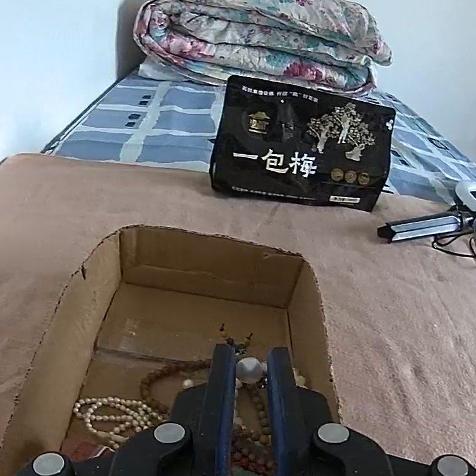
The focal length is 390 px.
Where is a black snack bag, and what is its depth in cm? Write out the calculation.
Pixel: (294, 143)
Edge pixels: (294, 201), (310, 89)
Size in pixels = √((310 - 294)² + (201 - 89)²) = 113 px
True size ≈ 14.7 cm
Depth = focal length · true size / size in pixels = 390 · 14.7 / 113 = 50.7 cm
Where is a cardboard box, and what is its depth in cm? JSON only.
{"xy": [153, 294], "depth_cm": 33.6}
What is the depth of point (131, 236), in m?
0.317
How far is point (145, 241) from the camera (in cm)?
32.2
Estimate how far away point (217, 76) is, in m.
1.011
